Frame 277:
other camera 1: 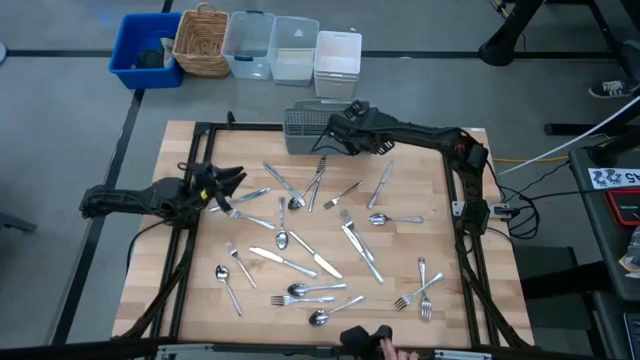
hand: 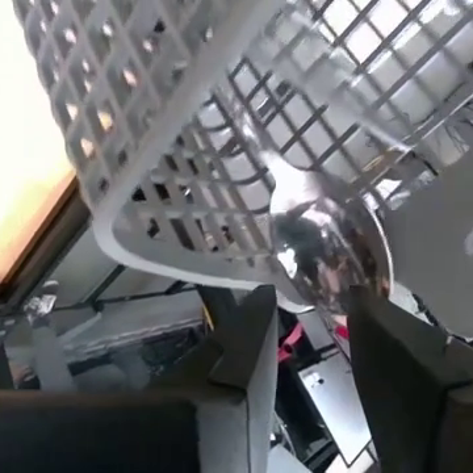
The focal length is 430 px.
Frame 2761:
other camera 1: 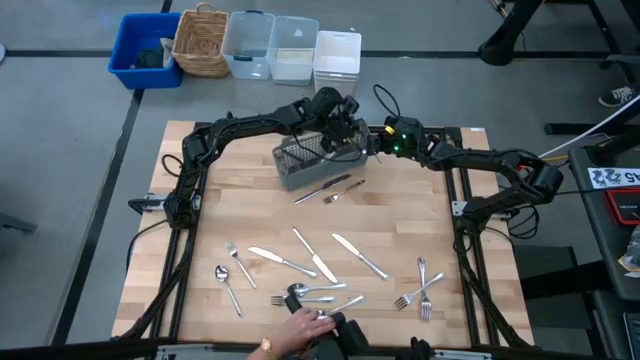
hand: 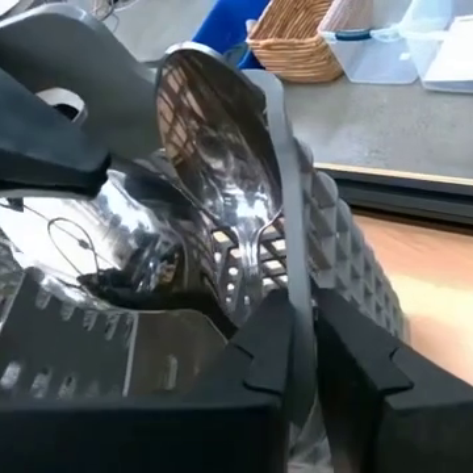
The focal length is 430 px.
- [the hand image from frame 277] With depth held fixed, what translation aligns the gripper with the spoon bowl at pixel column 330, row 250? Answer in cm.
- 1.0 centimetres right and 0.4 centimetres up in the end effector's frame.
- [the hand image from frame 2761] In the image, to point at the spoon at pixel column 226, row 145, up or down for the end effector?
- Go up.
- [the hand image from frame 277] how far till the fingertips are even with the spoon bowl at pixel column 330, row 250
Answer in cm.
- Around 2.7 centimetres to go.
